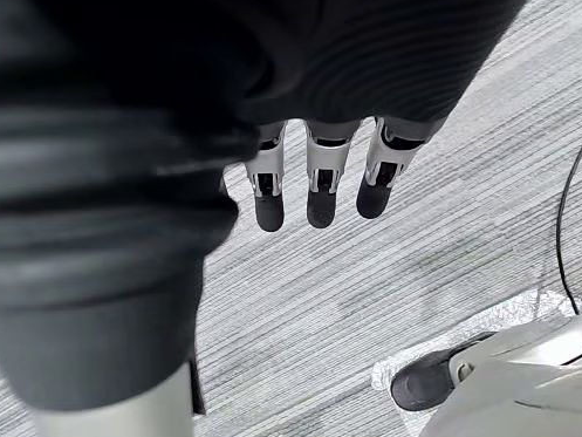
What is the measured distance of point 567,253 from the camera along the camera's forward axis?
49.0 cm

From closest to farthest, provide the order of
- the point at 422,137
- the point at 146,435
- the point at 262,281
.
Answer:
the point at 146,435
the point at 422,137
the point at 262,281

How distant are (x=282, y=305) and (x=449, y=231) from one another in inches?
11.51

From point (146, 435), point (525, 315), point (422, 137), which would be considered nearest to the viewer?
point (146, 435)

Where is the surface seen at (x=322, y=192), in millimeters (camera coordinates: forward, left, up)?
(185, -16, 13)

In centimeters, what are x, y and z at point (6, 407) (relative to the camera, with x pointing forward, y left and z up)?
(73.2, 60.7, -40.2)

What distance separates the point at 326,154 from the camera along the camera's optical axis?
14.9 cm

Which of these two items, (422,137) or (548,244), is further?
(548,244)

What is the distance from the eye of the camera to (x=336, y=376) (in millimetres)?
540

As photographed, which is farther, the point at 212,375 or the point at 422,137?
the point at 212,375

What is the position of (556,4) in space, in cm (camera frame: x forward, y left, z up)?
(58.1, -42.6, 34.3)

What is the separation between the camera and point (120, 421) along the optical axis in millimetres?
55

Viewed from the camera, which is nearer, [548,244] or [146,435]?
[146,435]

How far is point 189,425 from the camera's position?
0.224 feet

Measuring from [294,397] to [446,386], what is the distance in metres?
0.231

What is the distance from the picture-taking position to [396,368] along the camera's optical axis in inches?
20.36

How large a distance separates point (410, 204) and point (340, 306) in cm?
20.0

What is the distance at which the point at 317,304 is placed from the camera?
22.70 inches

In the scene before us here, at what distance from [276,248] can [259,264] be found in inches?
1.65

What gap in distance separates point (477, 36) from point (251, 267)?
58.6cm

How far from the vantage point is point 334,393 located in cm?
53.5

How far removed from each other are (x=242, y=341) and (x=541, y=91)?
24.50 inches

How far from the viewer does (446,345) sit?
0.505 metres
